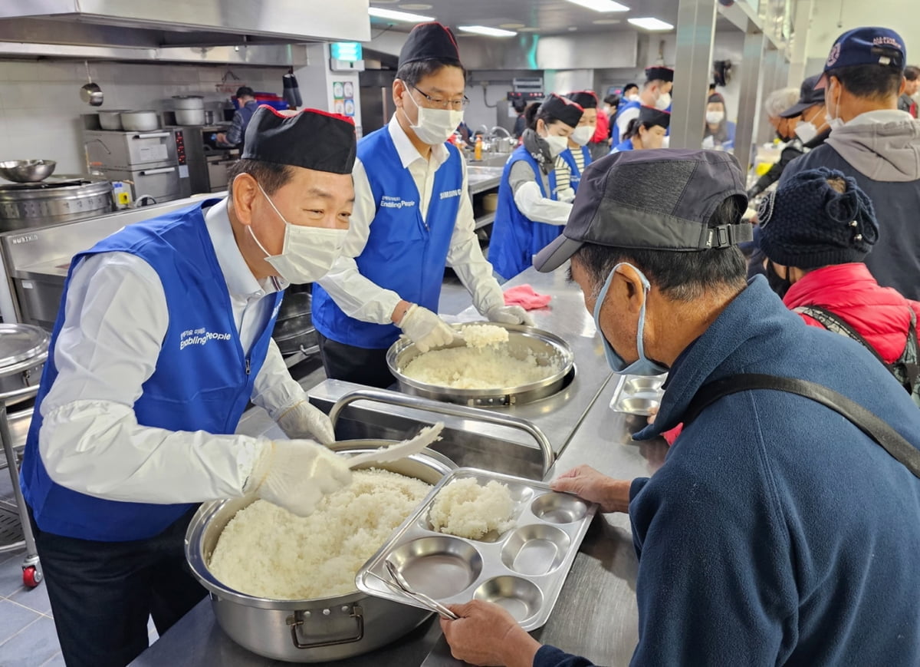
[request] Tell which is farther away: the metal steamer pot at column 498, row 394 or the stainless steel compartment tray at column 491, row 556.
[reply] the metal steamer pot
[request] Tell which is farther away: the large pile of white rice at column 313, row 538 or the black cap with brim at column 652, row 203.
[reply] the large pile of white rice
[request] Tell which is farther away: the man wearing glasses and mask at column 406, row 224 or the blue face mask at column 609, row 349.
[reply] the man wearing glasses and mask
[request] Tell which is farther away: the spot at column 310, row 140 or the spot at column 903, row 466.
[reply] the spot at column 310, row 140
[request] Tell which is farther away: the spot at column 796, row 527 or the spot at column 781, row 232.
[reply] the spot at column 781, row 232
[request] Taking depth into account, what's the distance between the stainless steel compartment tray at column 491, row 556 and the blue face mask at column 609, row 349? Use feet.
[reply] 1.2 feet
